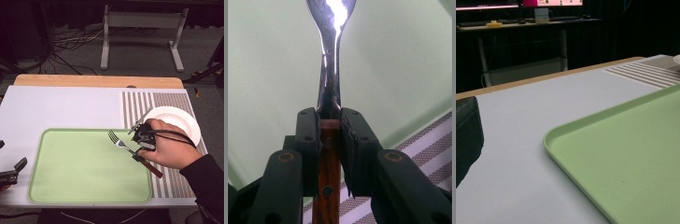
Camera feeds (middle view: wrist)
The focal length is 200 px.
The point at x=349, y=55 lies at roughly 20.0 centimeters from the camera.
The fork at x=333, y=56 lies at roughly 9.4 centimeters from the camera.
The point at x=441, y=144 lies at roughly 20.8 centimeters from the camera.
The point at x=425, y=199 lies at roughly 5.4 centimeters from the camera.
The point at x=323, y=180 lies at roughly 9.0 centimeters from the camera.
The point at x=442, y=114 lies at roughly 19.1 centimeters from the camera.
